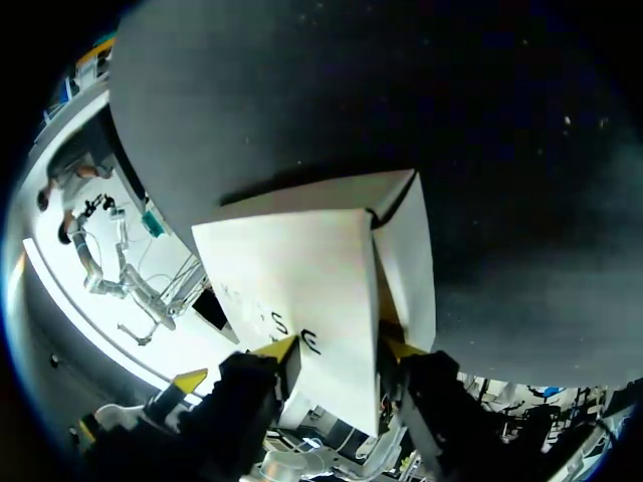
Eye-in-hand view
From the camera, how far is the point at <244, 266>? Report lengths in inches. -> 4.6 inches.
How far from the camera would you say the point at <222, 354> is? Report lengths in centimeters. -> 294.2 centimeters.
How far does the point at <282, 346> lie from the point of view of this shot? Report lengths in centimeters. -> 9.7 centimeters.
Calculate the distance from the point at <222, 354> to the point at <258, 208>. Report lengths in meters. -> 3.813 meters.
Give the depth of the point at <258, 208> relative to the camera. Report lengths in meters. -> 0.101 meters.
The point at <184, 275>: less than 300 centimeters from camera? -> Yes.
